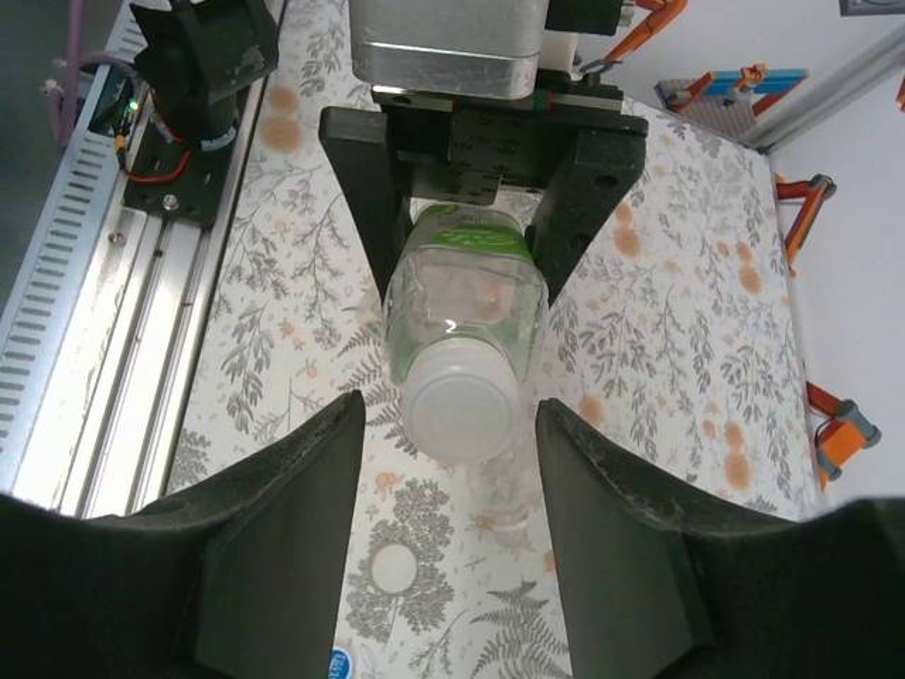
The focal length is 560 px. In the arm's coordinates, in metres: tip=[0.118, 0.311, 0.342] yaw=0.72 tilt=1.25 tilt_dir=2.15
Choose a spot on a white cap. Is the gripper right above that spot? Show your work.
White cap: pixel (464, 410)
Where the gripper would land: (444, 410)
Offset right in the image ≈ 0.006 m
Offset up in the image ≈ 0.000 m
Image right, in the arm's axes = (cos(yaw), sin(yaw)) = (cos(0.72), sin(0.72)) = (0.752, 0.659)
Image up, in the arm's axes = (-sin(yaw), cos(yaw)) = (-0.659, 0.752)
Move = offset right * image right + offset up * image up = 0.006 * (0.752, 0.659) + 0.000 * (-0.659, 0.752) = (0.005, 0.004) m
Goal = tip + move = (0.118, 0.311) + (0.005, 0.004) = (0.123, 0.315) m
Distance to move = sqrt(0.005^2 + 0.004^2) = 0.006 m
Lined up (within 0.02 m)? 0.006 < 0.02, so yes
